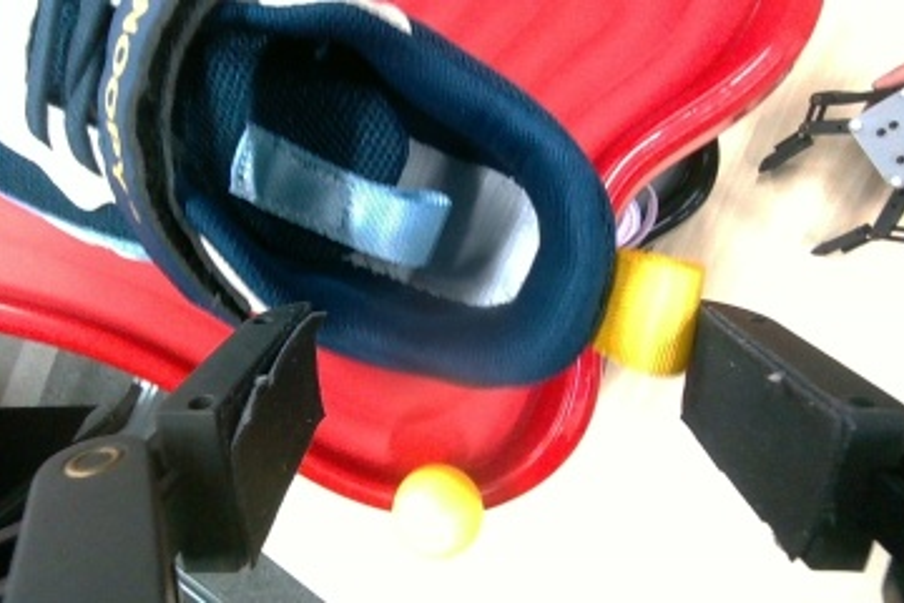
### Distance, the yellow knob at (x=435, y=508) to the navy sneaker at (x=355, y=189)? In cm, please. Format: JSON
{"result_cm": 11}

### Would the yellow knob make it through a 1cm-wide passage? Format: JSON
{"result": false}

